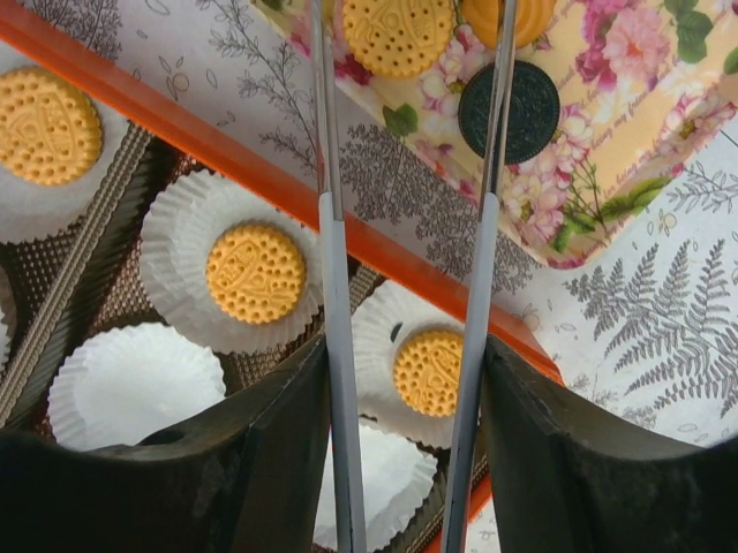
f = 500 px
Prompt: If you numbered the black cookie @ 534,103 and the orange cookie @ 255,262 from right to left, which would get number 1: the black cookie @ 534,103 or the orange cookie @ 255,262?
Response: The black cookie.

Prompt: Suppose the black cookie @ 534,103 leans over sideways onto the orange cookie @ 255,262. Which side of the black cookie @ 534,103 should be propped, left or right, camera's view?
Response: Left.

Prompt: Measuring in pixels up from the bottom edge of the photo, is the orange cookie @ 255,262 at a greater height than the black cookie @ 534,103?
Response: No.

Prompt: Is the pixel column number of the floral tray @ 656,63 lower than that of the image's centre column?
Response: No.

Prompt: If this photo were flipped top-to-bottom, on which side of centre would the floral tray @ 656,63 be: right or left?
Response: Right.

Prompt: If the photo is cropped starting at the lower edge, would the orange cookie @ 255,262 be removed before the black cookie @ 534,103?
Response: Yes.

